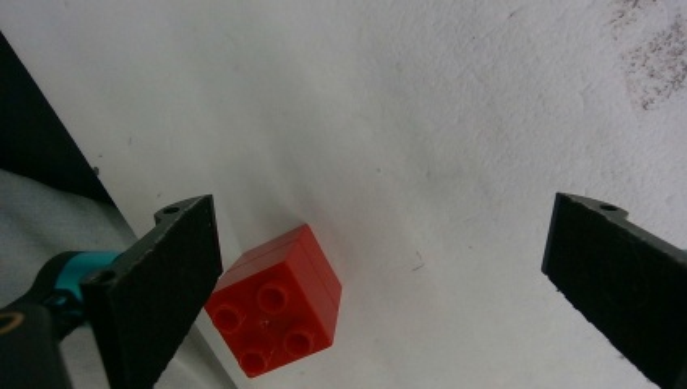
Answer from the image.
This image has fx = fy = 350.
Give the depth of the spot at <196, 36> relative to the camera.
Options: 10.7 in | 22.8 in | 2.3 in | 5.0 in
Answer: 5.0 in
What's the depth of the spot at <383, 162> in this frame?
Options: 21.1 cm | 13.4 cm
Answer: 13.4 cm
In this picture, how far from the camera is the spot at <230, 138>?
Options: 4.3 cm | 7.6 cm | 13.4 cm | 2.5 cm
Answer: 13.4 cm
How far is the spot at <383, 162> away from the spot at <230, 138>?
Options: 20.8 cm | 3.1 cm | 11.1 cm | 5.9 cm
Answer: 5.9 cm
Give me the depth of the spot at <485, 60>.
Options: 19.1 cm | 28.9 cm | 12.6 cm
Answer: 12.6 cm
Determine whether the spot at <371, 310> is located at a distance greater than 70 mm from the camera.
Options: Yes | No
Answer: Yes
